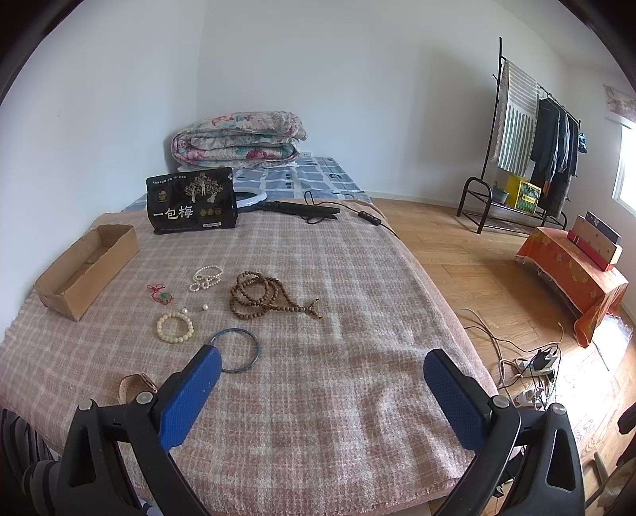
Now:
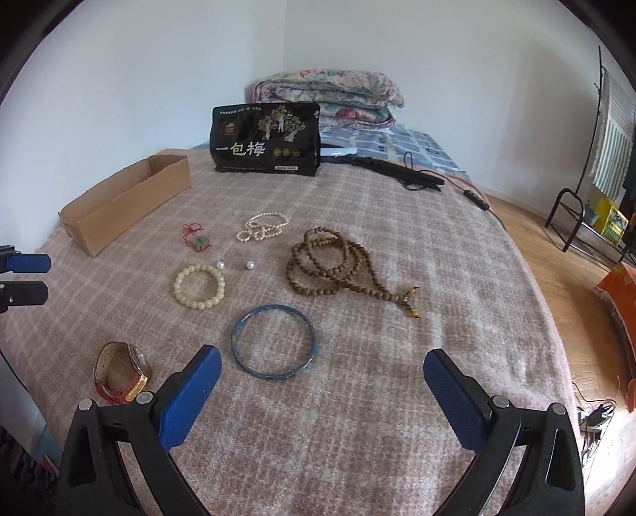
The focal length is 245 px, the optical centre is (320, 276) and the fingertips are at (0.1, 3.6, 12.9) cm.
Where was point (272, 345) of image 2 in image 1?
[233, 352]
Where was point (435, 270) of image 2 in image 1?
[331, 285]
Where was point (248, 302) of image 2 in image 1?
[211, 331]
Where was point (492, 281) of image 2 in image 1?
[378, 281]
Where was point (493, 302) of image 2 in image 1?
[380, 296]
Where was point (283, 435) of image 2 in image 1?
[253, 400]
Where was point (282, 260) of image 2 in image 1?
[225, 300]
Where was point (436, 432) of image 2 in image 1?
[346, 381]
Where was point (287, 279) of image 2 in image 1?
[231, 311]
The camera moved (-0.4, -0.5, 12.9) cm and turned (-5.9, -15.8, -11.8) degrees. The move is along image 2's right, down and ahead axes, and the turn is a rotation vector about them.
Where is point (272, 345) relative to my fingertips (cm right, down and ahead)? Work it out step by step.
In image 1: (233, 352)
Lens distortion: too large to triangulate
Estimated depth ≈ 18.9 cm
Right of the camera ≈ -3.8 cm
Down from the camera ≈ 5.6 cm
Offset = (right, down, depth) - fingertips = (-3.8, 5.6, 18.9) - (0.1, 3.6, 12.9) = (-3.9, 2.0, 6.0) cm
Between the fingers? no
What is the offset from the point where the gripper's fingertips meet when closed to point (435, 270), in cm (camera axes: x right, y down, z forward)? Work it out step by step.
In image 1: (331, 285)
Lens distortion: too large to triangulate
Estimated depth ≈ 26.6 cm
Right of the camera ≈ 13.6 cm
Down from the camera ≈ -0.6 cm
Offset = (right, down, depth) - fingertips = (13.6, -0.6, 26.6) - (0.1, 3.6, 12.9) = (13.5, -4.2, 13.7) cm
Between the fingers? no
